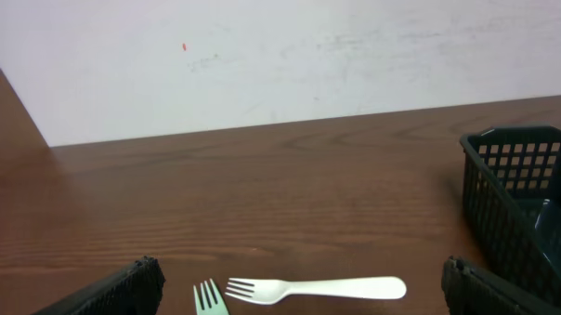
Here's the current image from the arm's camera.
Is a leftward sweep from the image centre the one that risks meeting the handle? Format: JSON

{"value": "no"}

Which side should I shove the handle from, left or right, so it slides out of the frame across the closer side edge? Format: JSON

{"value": "left"}

